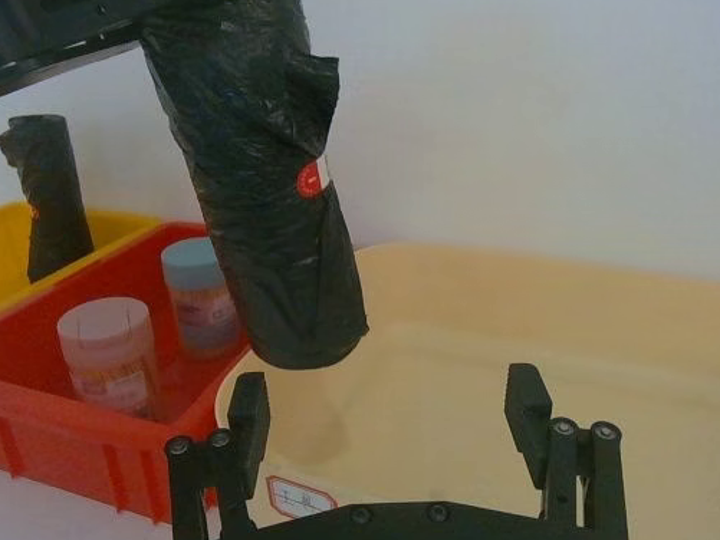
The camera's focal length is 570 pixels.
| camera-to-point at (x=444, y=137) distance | 0.40 meters |
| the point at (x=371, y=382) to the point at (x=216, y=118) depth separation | 0.25 meters |
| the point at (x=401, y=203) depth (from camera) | 0.44 meters |
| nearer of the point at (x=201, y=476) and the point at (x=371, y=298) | the point at (x=201, y=476) |
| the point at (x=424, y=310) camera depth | 0.44 meters |
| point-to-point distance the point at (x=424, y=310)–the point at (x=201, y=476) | 0.32 meters |
